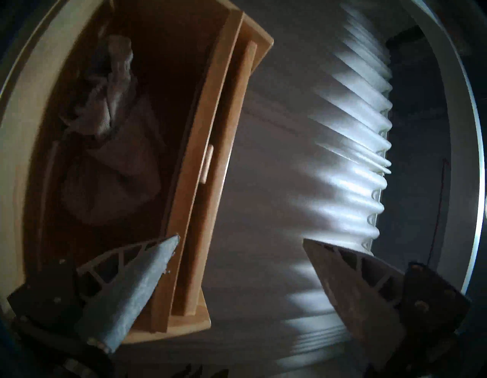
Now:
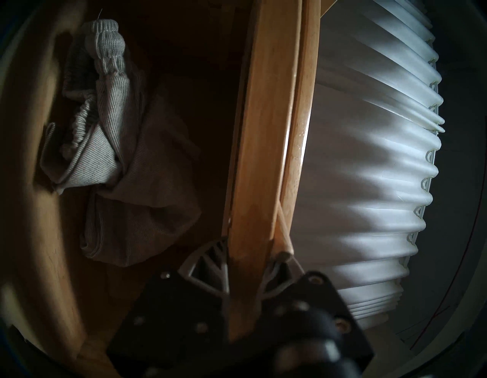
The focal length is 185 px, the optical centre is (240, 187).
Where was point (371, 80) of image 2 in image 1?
[321, 127]
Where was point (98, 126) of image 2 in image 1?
[104, 100]
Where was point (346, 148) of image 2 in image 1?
[297, 182]
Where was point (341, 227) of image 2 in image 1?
[293, 255]
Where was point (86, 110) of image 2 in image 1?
[99, 88]
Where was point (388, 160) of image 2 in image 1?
[335, 196]
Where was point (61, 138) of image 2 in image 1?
[75, 102]
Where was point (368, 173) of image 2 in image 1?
[317, 206]
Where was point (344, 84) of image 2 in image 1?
[297, 128]
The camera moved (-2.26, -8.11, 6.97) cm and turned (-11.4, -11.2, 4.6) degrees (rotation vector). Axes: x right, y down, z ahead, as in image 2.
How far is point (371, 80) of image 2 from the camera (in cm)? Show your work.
In image 1: (321, 127)
Lens distortion: too large to triangulate
Depth: about 97.8 cm
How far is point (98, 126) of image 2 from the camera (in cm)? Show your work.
In image 1: (104, 100)
Lens distortion: too large to triangulate
Depth: about 12.0 cm
